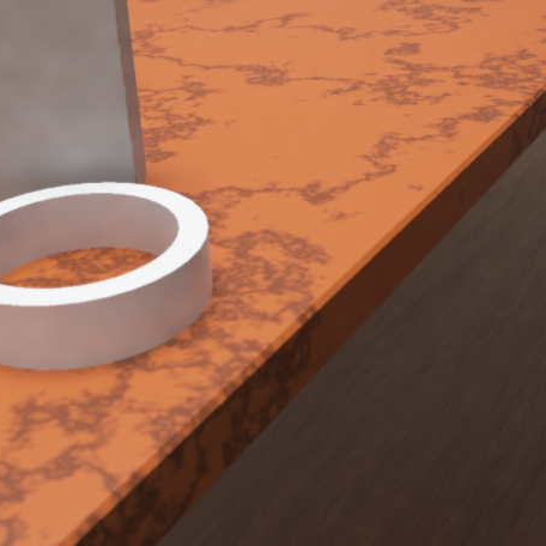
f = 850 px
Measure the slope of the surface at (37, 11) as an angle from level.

90 deg

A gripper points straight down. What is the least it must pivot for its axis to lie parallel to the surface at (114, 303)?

0 deg

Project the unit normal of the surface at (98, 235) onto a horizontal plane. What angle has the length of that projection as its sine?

90 deg

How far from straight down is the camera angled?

61 deg

